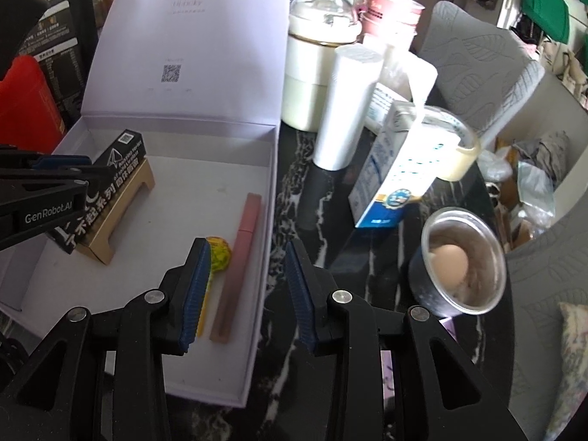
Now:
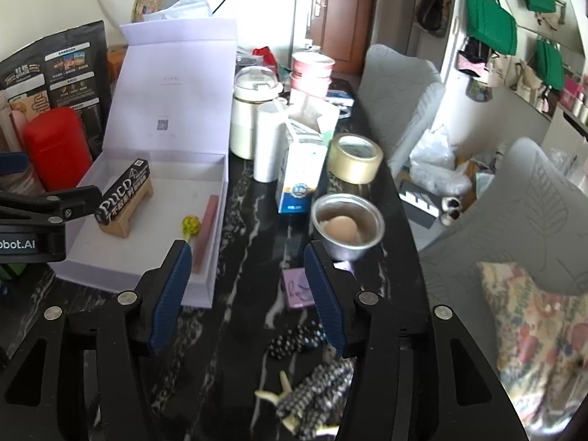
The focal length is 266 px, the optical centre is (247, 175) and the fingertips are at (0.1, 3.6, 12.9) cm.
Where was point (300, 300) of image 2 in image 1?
[387, 390]
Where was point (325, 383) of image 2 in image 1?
out of view
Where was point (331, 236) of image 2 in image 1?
[439, 279]
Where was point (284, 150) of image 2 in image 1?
[370, 125]
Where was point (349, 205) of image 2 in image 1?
[459, 226]
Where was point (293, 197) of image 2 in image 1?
[385, 208]
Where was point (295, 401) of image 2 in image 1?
out of view
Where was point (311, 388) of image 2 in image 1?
out of view
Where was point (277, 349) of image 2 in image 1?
out of view
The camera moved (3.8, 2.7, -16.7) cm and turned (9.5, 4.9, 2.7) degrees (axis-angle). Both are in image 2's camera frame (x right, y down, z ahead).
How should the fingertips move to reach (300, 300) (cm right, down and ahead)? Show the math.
In image 1: (387, 390)
Lens distortion: too large to triangulate
Depth ≈ 27.2 cm
Right of the camera ≈ 5.9 cm
Down from the camera ≈ 14.1 cm
From the fingertips = (right, down, depth) - fingertips = (5.9, 14.1, 27.2) - (0.1, 3.6, 12.9) = (5.8, 10.5, 14.3) cm
Between the fingers? no
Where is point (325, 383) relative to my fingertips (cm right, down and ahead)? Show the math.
In image 1: out of view, so can't triangulate
Depth ≈ 18.4 cm
Right of the camera ≈ 7.3 cm
Down from the camera ≈ 19.4 cm
From the fingertips = (right, down, depth) - fingertips = (7.3, 19.4, 18.4) - (0.1, 3.6, 12.9) = (7.2, 15.8, 5.5) cm
Between the fingers? no
